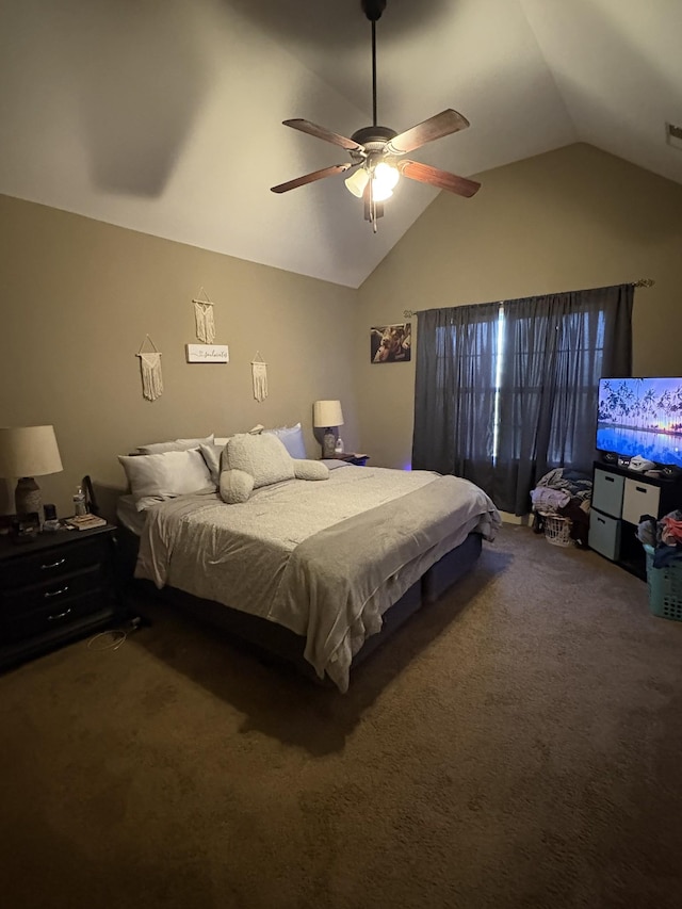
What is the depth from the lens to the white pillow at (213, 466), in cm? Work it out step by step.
Opposite edges: (221, 445), (216, 485)
Actual span parallel to the image plane ~ 30.3 cm
Apparent span = sqrt((221 - 216)**2 + (485 - 445)**2) = 40 px
Focal length ~ 430 px
Depth = focal length * actual span / apparent span = 430 * 30.3 / 40 = 325.7 cm
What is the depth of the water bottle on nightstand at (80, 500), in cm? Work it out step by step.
Opposite edges: (78, 487), (81, 517)
Actual span parallel to the image plane ~ 19.3 cm
Apparent span = sqrt((81 - 78)**2 + (517 - 487)**2) = 30 px
Depth = focal length * actual span / apparent span = 430 * 19.3 / 30 = 276.6 cm
